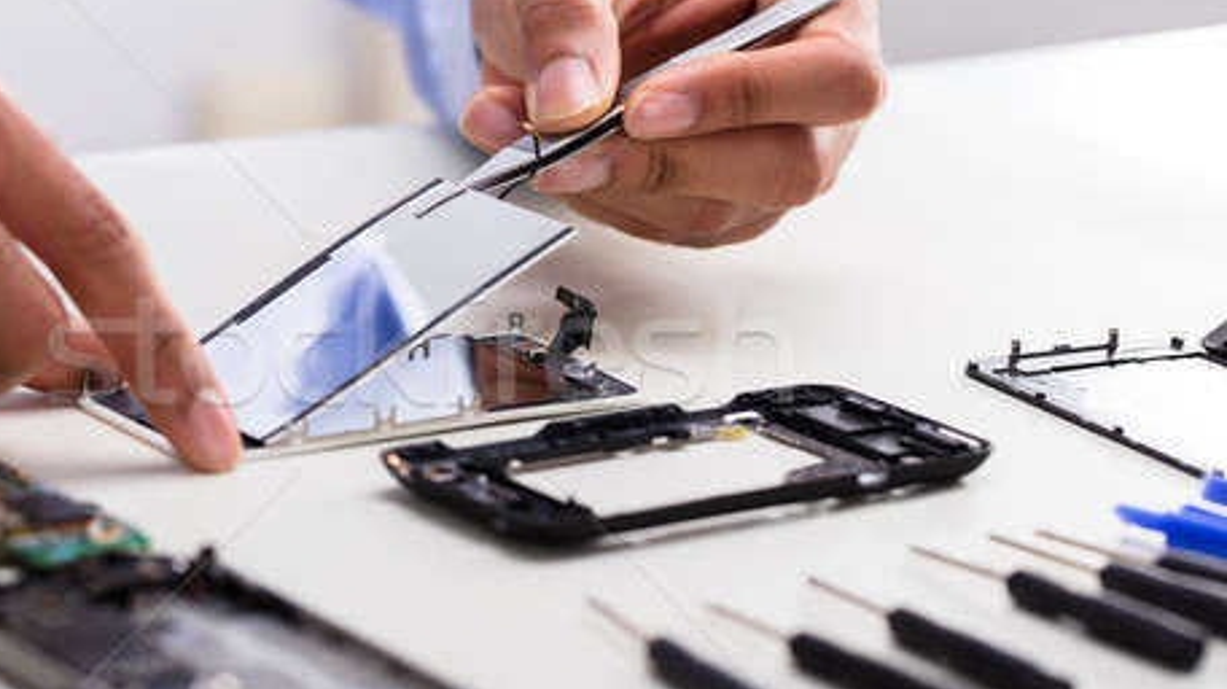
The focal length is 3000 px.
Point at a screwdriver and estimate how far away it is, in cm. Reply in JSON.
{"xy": [1096, 614], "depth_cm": 51.8}
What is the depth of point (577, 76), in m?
0.694
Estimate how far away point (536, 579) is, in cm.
53.8
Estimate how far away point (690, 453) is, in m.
0.598
